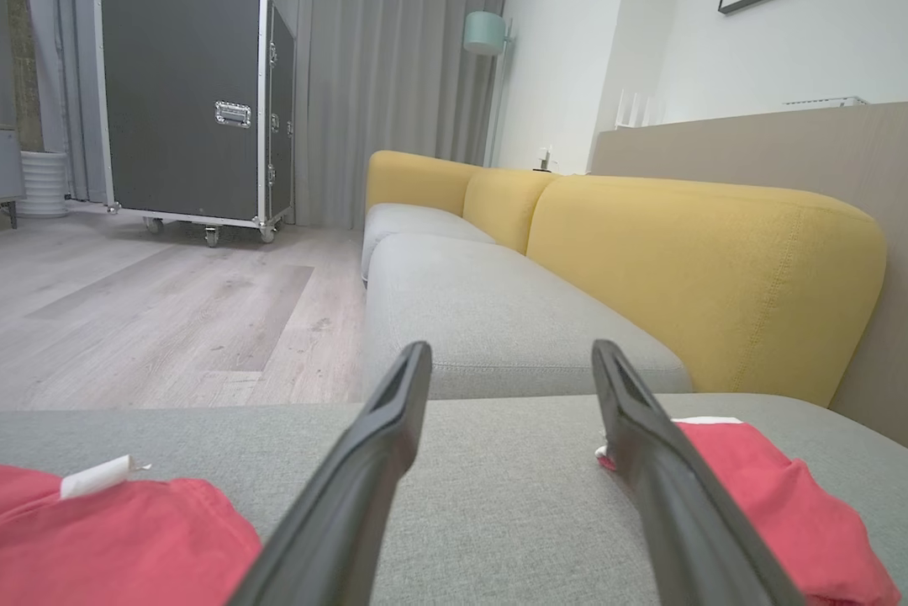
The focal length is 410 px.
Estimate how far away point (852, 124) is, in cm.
85.9
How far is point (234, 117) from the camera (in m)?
2.005
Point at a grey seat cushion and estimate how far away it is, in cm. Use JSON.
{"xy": [461, 295], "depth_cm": 80.9}
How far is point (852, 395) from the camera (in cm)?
81.7
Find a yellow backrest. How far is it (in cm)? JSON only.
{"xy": [738, 268], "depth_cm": 74.5}
